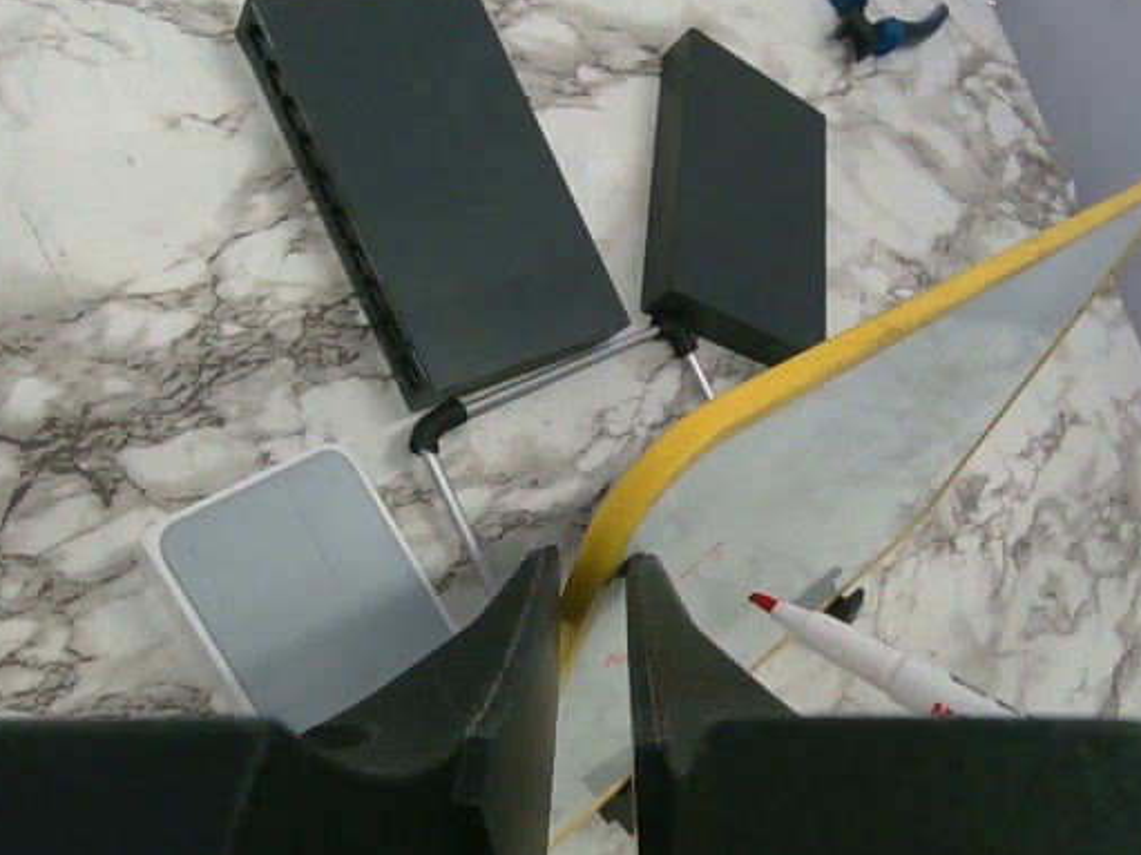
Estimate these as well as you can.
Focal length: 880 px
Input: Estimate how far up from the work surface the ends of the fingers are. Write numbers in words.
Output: Eighteen centimetres
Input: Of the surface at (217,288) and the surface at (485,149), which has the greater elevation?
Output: The surface at (485,149)
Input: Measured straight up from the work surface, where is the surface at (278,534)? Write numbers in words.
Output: Two centimetres
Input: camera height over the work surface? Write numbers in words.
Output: Thirty centimetres
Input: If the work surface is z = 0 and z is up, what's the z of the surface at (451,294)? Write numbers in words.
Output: Two centimetres
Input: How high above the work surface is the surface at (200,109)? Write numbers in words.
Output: Zero centimetres
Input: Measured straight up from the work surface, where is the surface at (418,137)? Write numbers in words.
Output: Two centimetres
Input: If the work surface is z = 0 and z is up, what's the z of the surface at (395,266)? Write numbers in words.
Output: Two centimetres
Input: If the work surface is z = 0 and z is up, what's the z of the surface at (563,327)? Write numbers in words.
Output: Two centimetres
